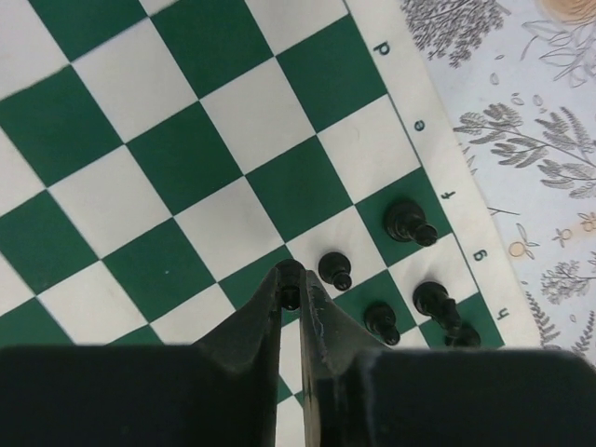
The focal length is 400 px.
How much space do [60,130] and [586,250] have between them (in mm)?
262

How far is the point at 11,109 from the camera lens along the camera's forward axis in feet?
0.532

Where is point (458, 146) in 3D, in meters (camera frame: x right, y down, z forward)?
(0.075, -0.036, 0.190)

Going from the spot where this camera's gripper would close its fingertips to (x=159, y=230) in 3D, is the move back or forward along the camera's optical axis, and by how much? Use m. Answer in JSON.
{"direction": "forward", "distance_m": 0.032}

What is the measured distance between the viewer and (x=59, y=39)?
159mm

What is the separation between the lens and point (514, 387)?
0.031m

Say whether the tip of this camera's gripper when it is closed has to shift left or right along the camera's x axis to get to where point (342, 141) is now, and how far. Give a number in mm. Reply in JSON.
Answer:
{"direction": "right", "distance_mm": 22}

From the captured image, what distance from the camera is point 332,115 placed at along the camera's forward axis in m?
0.179

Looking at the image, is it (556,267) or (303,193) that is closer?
(303,193)

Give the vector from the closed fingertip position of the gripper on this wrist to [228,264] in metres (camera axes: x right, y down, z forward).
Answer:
(-0.030, -0.001, 0.040)

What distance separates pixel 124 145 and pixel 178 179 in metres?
0.026

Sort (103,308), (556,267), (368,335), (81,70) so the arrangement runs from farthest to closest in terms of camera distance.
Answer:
(556,267) → (103,308) → (81,70) → (368,335)

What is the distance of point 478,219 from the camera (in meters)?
0.199

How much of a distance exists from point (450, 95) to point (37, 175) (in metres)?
0.185

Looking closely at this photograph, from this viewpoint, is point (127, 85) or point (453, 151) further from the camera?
point (453, 151)

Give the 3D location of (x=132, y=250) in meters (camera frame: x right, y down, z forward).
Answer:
(-0.075, 0.012, 0.181)

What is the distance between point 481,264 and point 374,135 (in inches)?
3.46

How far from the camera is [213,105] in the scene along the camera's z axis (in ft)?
0.564

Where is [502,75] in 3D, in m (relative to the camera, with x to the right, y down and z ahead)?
(0.094, -0.068, 0.186)

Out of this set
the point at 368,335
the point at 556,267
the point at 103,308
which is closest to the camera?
the point at 368,335

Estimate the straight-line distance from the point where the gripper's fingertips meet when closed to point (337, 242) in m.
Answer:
0.050

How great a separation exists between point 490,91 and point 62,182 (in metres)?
0.196

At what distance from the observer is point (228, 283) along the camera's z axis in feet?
0.626

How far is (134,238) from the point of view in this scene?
7.10 inches

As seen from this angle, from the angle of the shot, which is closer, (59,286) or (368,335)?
(368,335)

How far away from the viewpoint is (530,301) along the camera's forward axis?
0.216 meters

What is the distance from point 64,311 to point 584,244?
0.862 feet
